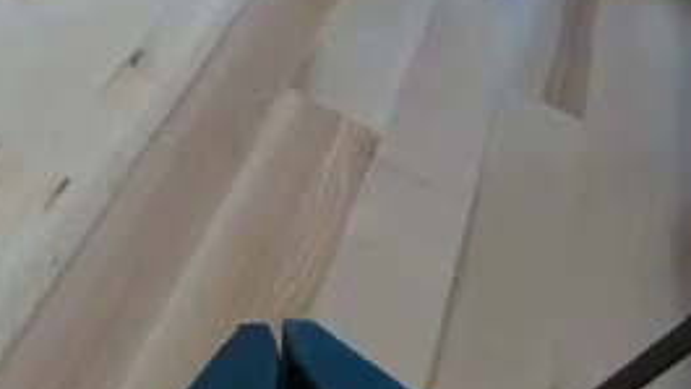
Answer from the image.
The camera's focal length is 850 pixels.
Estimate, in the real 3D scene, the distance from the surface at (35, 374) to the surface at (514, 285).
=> About 18.6 centimetres apart.
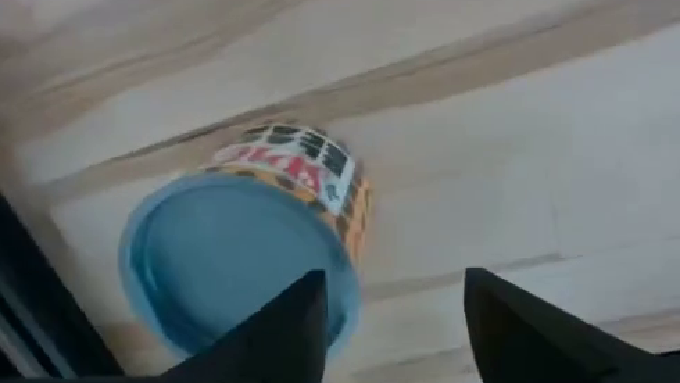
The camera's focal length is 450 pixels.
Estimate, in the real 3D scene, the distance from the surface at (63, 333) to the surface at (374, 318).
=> About 14.1 centimetres apart.
